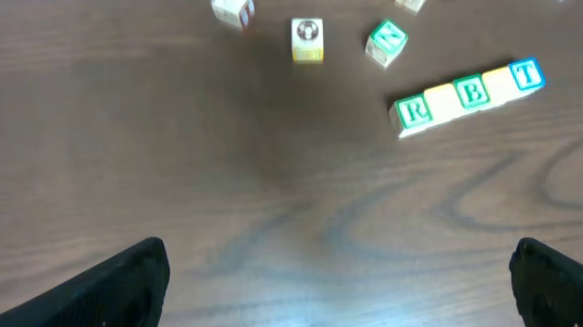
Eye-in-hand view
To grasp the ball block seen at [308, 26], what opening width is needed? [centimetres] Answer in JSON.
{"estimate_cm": 3.0}

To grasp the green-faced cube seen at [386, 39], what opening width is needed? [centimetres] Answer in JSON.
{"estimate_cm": 3.8}

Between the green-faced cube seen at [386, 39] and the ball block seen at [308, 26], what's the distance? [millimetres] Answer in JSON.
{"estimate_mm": 76}

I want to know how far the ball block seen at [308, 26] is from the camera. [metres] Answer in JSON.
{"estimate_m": 0.342}

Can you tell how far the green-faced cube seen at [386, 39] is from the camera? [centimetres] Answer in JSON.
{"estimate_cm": 34.5}

